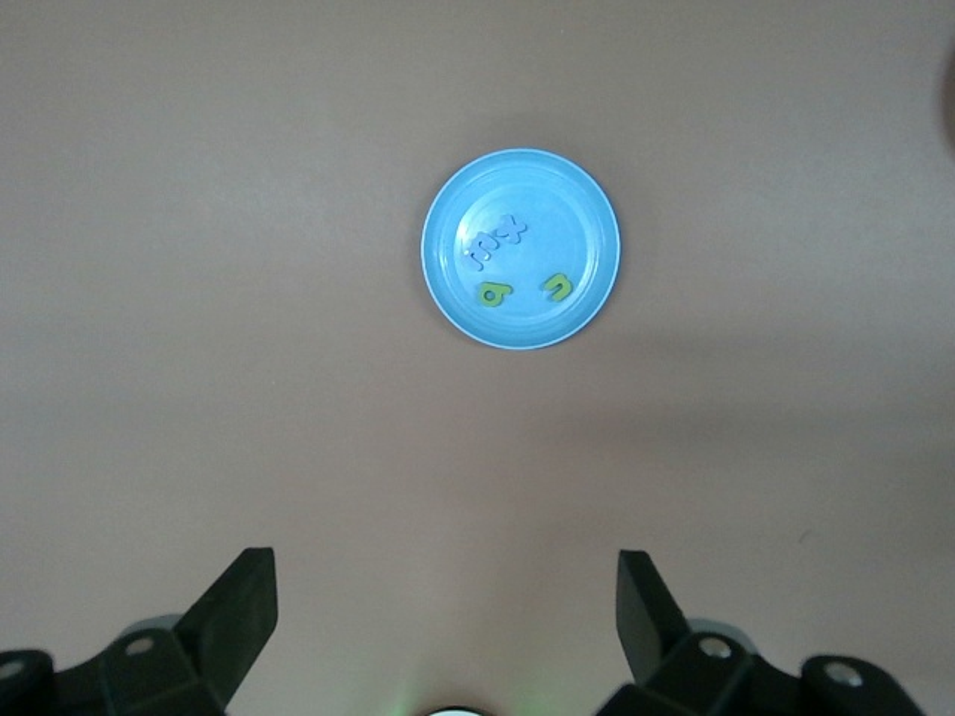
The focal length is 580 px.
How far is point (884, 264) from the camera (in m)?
0.595
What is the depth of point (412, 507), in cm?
66.0
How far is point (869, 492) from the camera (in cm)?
63.7
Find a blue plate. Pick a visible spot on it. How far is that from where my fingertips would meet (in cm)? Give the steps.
Where the fingertips would meet: pixel (445, 583), depth ≈ 16.4 cm
Blue plate: pixel (523, 234), depth ≈ 59.7 cm
Ahead = object depth - fingertip depth = 59.7 - 16.4 = 43.3 cm
Right of the fingertips ≈ 5.2 cm
Down from the fingertips ≈ -19.6 cm
Distance = √(ahead² + right² + down²) = √(43.3² + 5.2² + (-19.6)²) = 47.8 cm
